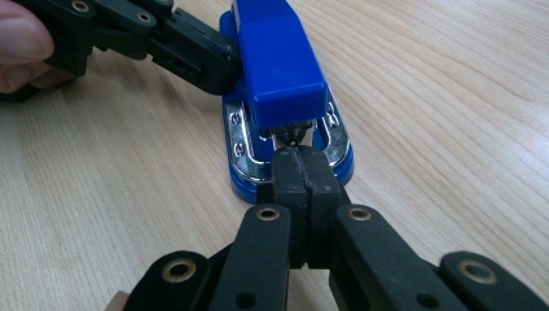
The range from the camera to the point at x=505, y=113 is fourteen centimetres.
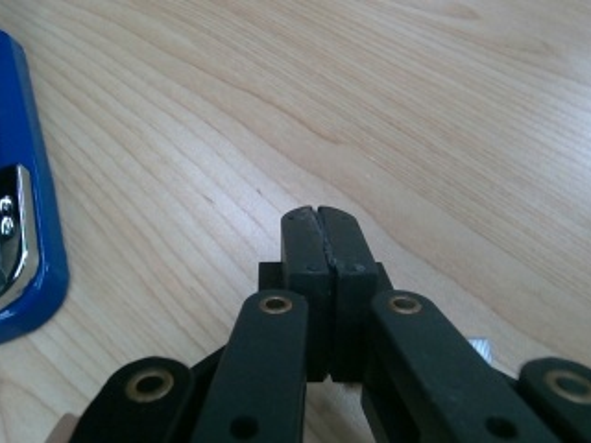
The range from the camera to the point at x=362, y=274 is eight centimetres.
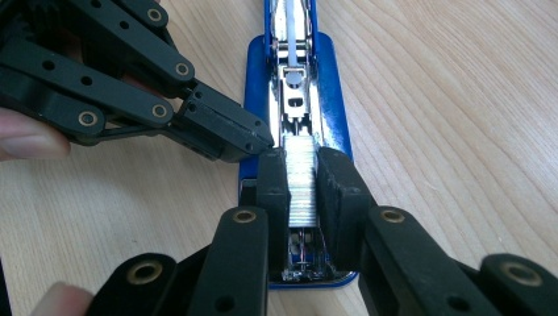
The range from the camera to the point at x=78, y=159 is fifteen centimetres.
